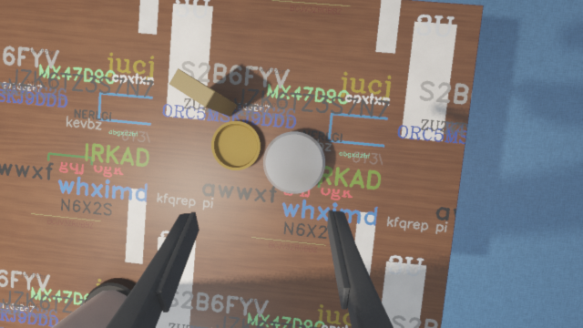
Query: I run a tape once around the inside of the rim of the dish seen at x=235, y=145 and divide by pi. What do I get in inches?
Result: 2.5 in
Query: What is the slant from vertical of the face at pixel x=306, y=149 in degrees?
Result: 90 deg
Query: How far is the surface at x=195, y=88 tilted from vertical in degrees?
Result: 90 deg
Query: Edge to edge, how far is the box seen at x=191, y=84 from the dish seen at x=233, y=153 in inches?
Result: 0.3 in
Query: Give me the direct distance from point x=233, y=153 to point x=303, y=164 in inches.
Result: 4.3 in
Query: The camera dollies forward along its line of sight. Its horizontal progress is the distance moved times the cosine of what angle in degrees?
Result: 86 deg
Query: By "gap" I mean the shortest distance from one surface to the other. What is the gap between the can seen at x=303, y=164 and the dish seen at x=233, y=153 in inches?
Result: 0.4 in
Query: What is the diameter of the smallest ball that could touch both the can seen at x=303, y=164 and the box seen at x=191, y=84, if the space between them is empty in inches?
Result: 2.9 in
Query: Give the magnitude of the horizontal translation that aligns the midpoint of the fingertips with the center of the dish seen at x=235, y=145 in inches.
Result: 3.5 in
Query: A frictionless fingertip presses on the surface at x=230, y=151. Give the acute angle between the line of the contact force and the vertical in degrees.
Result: 0 deg
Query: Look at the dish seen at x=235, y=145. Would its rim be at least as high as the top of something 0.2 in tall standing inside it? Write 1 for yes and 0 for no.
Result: 1
